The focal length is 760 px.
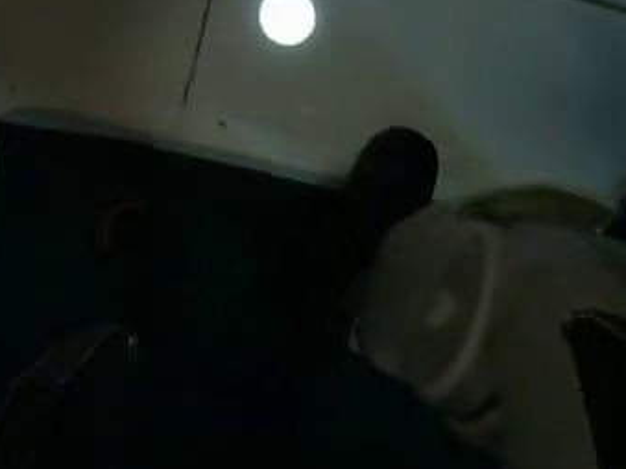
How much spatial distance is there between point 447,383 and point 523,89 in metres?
0.39

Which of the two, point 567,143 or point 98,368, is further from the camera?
point 567,143

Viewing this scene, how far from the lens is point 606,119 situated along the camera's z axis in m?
0.64

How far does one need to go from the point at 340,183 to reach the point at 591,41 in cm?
23.9

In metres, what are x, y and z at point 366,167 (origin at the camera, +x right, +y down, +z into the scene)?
(0.042, -0.053, 0.598)

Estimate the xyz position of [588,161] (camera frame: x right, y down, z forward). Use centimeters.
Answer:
(23.0, -6.1, 64.1)

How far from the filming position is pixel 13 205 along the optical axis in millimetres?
586

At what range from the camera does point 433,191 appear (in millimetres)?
619

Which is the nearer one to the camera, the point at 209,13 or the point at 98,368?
the point at 98,368

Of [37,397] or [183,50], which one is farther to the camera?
[183,50]

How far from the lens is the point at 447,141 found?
2.054ft

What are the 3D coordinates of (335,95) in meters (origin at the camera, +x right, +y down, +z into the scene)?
(0.018, -0.113, 0.612)

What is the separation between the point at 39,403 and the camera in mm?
81

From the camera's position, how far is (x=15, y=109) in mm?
581

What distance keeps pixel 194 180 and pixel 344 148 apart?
124 mm

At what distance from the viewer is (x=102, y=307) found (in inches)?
23.42

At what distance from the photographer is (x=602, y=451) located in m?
0.10

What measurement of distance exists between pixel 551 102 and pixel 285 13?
0.759 feet

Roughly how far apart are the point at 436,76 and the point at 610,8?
0.16 metres

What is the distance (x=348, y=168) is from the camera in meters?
0.62

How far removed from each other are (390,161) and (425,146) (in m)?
0.03
